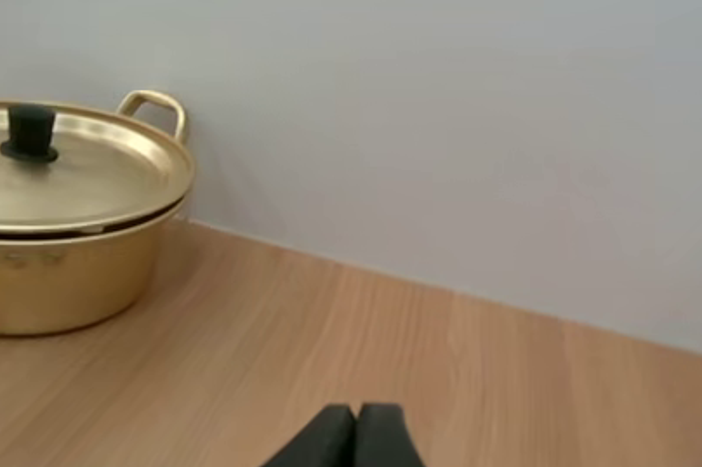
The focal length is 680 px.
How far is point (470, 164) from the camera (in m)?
0.456
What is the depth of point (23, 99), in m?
0.466
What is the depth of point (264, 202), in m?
0.484
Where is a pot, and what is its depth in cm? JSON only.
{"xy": [25, 212], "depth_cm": 31.1}
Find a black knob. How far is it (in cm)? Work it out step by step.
Position in the image: (28, 120)
Endpoints: (28, 105), (28, 160)
Size in pixels = 160 − 105 = 55 px
Real size ≈ 2.9 cm
Distance = focal length × real size ÷ size in pixels = 680 × 2.9 ÷ 55 = 35.9 cm
